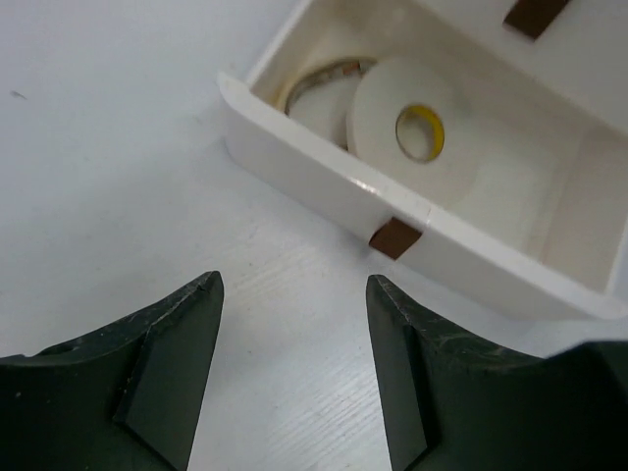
4.5 cm forward along the gripper axis — would that still leave it short of the open drawer located at [324, 186]?
A) No
B) Yes
B
gripper has to go left to reach the open drawer located at [324, 186]?
A) No
B) Yes
A
